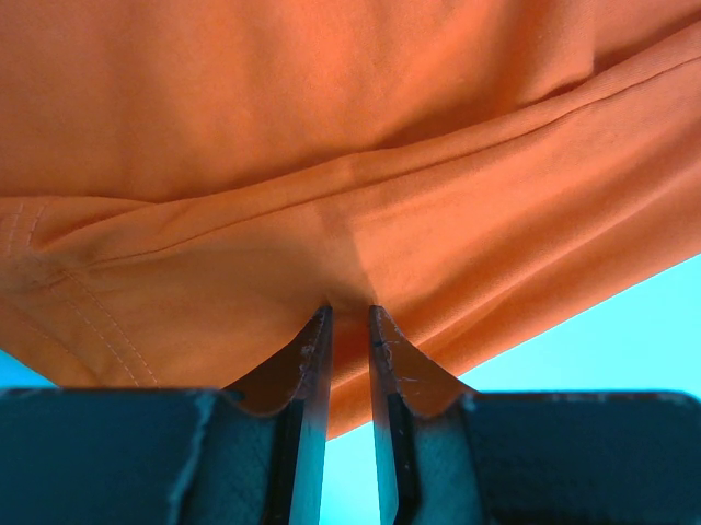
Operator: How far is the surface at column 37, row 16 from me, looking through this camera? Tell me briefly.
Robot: It's 9.4 cm away.
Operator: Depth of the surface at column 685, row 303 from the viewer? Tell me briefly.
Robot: That's 21.4 cm.
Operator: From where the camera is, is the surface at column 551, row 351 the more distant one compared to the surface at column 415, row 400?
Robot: Yes.
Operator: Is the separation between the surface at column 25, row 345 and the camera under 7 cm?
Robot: No.
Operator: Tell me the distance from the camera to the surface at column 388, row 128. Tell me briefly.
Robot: 12.5 cm from the camera.
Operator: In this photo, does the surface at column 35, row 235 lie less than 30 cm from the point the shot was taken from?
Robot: Yes.
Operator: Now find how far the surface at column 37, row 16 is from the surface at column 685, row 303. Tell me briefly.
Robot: About 27.6 cm, straight-line.
